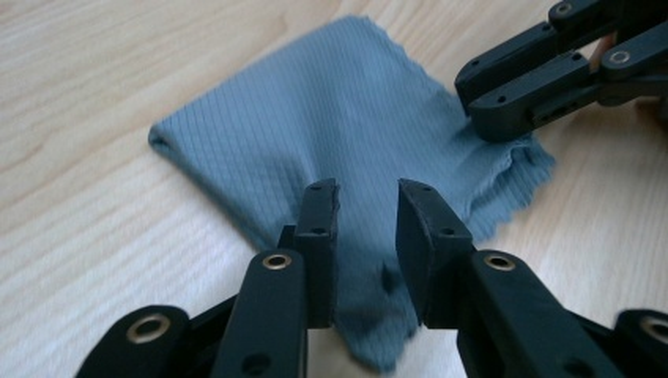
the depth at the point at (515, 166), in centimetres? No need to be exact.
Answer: Around 14 cm.
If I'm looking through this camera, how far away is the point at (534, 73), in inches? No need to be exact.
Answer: Around 5 in.
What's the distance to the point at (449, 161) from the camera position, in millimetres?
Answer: Around 132 mm.
